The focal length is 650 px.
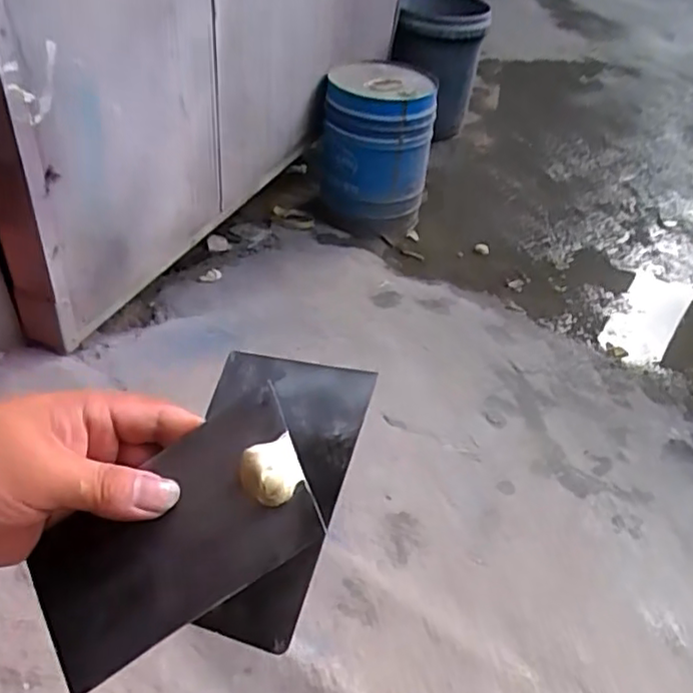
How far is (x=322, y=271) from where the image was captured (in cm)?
151.0

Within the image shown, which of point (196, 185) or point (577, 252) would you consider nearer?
point (196, 185)

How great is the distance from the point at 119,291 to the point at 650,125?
215.9 cm

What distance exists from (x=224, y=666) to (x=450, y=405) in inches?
22.90

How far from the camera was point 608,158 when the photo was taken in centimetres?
219.7

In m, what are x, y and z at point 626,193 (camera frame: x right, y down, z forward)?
(0.863, -0.471, 2.025)

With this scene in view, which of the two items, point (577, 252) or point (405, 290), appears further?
point (577, 252)

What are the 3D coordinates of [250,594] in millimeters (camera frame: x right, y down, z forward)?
(-44, 113, 295)

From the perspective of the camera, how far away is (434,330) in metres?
1.35

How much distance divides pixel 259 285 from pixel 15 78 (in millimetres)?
747

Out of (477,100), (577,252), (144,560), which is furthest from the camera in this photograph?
(477,100)

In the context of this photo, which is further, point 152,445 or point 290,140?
point 290,140

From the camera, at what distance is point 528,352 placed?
1.37 meters

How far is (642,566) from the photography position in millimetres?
877

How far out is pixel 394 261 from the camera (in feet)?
5.22

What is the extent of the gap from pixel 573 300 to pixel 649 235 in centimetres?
45.0

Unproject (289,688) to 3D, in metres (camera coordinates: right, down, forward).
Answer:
(-0.059, 0.356, 0.673)

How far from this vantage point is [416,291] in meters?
1.50

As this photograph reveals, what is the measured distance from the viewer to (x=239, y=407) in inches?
12.12

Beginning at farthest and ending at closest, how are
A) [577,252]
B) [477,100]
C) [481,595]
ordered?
1. [477,100]
2. [577,252]
3. [481,595]

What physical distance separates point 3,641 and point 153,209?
719 mm

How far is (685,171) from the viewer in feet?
7.05

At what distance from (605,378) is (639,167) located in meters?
1.11
